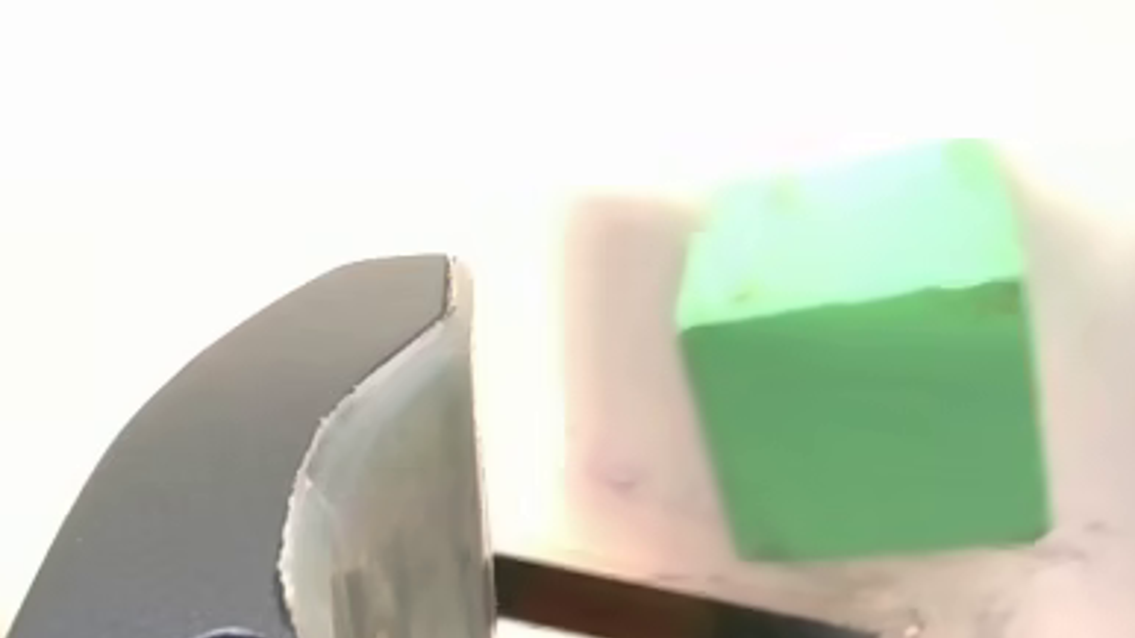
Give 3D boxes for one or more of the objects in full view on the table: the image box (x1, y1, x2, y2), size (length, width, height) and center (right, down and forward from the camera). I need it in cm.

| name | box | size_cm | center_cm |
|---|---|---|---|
| green cube | [676, 141, 1050, 562] | [4.1, 3.9, 4.1] | [4.0, 0.3, 16.1] |

